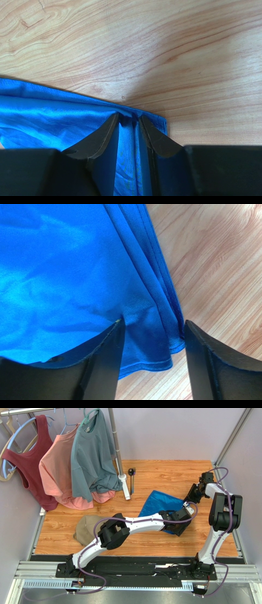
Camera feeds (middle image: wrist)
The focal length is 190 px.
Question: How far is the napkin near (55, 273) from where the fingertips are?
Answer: 3.3 inches.

